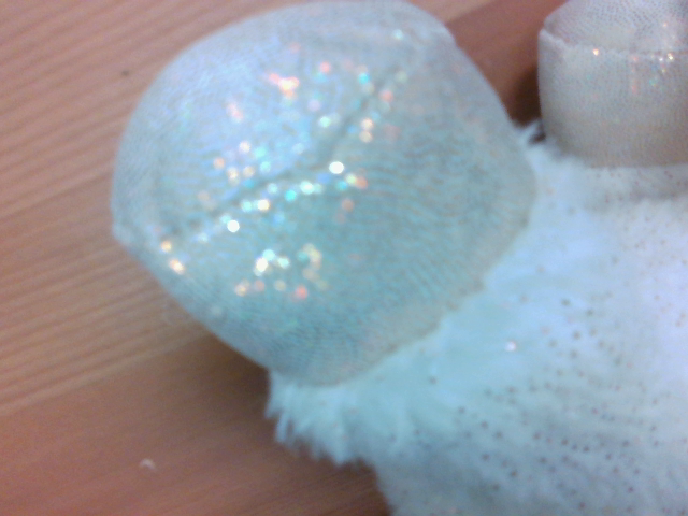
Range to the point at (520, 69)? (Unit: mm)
144

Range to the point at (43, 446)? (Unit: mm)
154

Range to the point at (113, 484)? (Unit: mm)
158

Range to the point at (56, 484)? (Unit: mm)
158

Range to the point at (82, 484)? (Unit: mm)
158

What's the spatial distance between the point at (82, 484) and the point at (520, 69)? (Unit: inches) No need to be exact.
6

